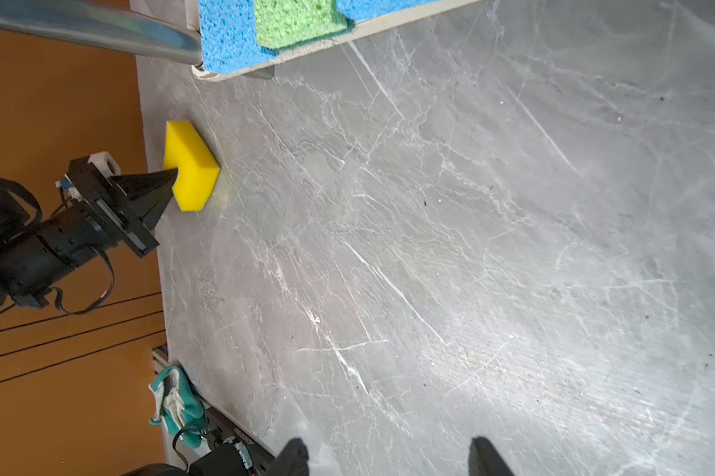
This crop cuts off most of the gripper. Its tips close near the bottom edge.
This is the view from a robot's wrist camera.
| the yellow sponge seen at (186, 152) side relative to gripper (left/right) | left |
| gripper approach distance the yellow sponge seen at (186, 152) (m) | 0.376 |
